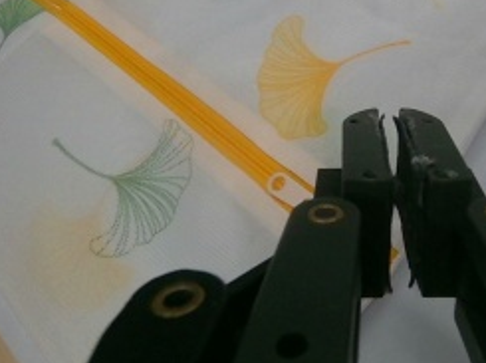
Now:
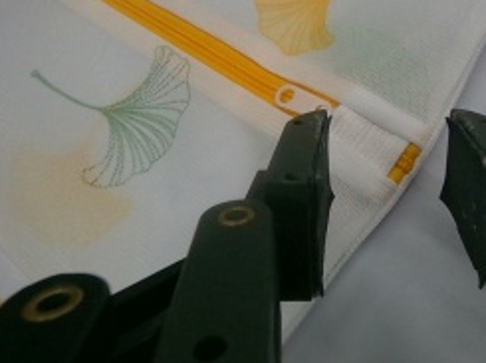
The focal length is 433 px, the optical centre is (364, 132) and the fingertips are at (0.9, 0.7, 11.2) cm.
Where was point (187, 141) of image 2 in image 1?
[185, 218]
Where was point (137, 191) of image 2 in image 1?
[138, 262]
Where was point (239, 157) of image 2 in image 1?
[231, 239]
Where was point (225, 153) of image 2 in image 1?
[219, 234]
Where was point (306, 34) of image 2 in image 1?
[302, 119]
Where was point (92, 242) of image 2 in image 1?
[95, 309]
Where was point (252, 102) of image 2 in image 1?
[248, 185]
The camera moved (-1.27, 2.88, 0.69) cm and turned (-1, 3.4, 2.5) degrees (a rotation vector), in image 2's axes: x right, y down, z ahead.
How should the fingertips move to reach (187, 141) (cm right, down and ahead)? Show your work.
Same point in image 1: (185, 218)
Lens distortion: small
Without the rotation = (185, 218) rotated by (1, -3.4, -2.5) degrees = (159, 221)
Disparity in y = 221 - 141 = 80 px
Pixels from centre = 221 - 132 = 89 px
Depth = (focal length * move down - pixels from centre * move ahead) / disparity = (433 * 2.88 - 89 * 0.69) / 80 = (1247.04 - 61.41) / 80 = 1185.63 / 80 = 14.8 cm
Right of the camera = (x - centre x) * depth / focal length = (187 - 364) * 14.8 / 433 = -6.0 cm
Down from the camera = (y - centre y) * depth / focal length = (141 - 132) * 14.8 / 433 = 0.3 cm
Offset = (right, down, depth) - fingertips = (-6.0, 0.3, 14.8) - (0.9, 0.7, 11.2) = (-6.9, -0.4, 3.6) cm
Between the fingers? no
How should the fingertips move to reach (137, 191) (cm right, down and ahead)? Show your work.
Same point in image 1: (138, 262)
Lens distortion: small
Without the rotation = (138, 262) rotated by (1, -3.4, -2.5) degrees = (112, 269)
Disparity in y = 269 - 191 = 78 px
Pixels from centre = 269 - 132 = 137 px
Depth = (focal length * move down - pixels from centre * move ahead) / disparity = (433 * 2.88 - 137 * 0.69) / 78 = (1247.04 - 94.53) / 78 = 1152.51 / 78 = 14.8 cm
Right of the camera = (x - centre x) * depth / focal length = (137 - 364) * 14.8 / 433 = -7.8 cm
Down from the camera = (y - centre y) * depth / focal length = (191 - 132) * 14.8 / 433 = 2.0 cm
Offset = (right, down, depth) - fingertips = (-7.8, 2.0, 14.8) - (0.9, 0.7, 11.2) = (-8.7, 1.3, 3.6) cm
Between the fingers? no
